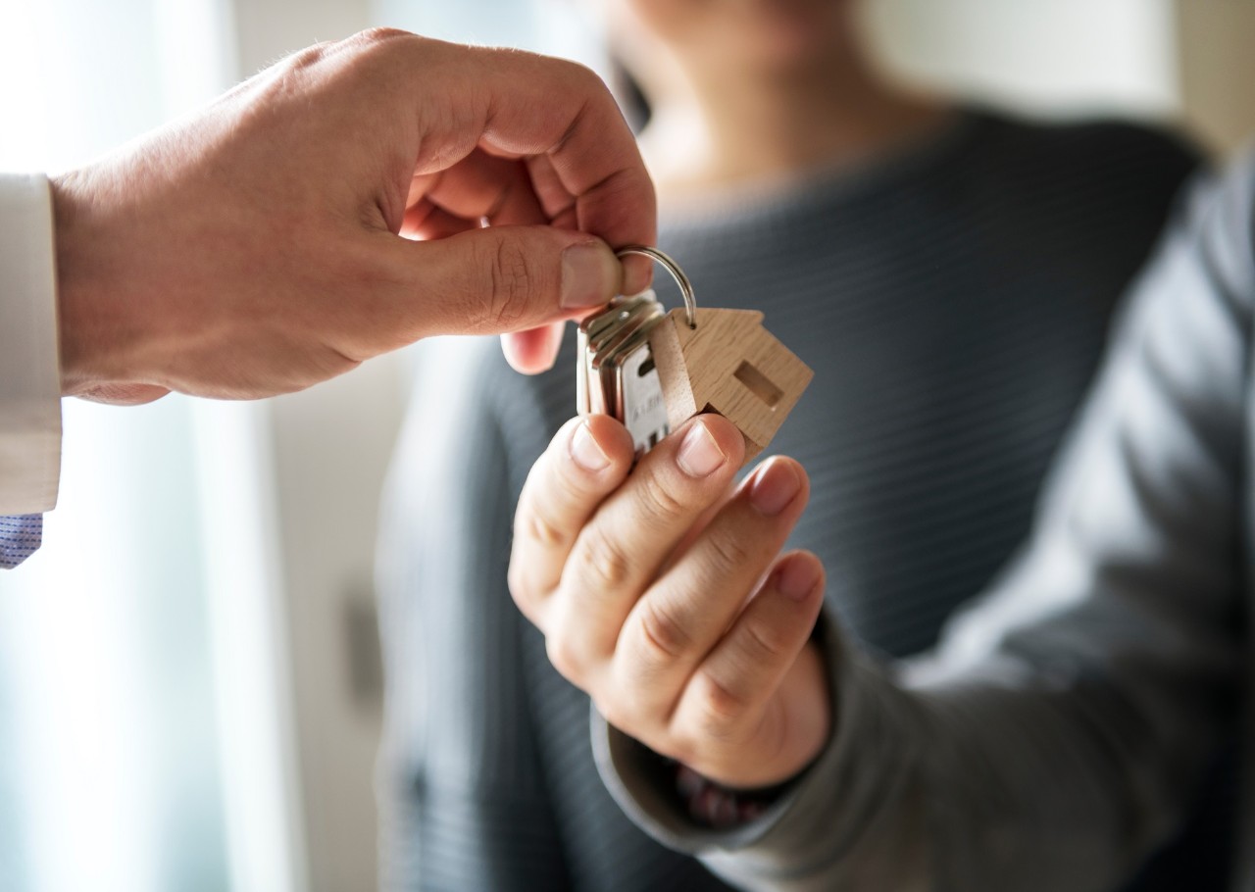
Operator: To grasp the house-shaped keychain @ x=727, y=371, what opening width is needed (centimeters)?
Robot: 3.2 centimeters
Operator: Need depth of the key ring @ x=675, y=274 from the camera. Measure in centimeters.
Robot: 40.4 centimeters
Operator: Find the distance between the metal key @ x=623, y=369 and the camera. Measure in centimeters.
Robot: 39.7 centimeters
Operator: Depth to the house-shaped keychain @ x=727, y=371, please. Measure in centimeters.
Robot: 39.5 centimeters
